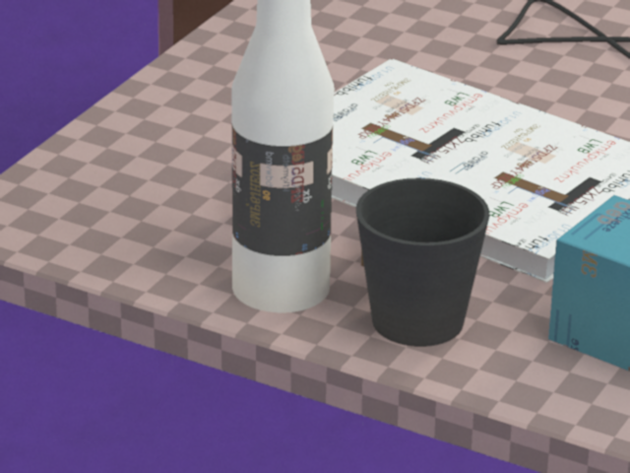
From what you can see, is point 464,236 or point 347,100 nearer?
point 464,236

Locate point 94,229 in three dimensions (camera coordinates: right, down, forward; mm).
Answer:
(-141, -5, 1540)

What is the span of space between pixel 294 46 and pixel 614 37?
463mm

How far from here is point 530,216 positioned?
5.008ft

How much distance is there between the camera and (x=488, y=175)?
1.570 meters

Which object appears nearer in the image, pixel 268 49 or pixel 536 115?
pixel 268 49

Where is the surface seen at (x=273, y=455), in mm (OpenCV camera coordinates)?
(-50, 261, 2875)

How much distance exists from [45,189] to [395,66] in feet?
0.912

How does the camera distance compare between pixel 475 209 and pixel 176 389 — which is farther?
pixel 176 389

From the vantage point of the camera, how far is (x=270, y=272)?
56.86 inches

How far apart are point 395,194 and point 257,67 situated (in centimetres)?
12.2

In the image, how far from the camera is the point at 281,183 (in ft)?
4.632

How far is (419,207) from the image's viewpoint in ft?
4.757

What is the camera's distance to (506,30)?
5.898ft

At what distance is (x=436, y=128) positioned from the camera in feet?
5.331

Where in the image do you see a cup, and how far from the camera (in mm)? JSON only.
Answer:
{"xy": [420, 274], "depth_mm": 1392}

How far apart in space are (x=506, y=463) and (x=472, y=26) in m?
1.154

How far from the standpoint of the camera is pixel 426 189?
144.5cm
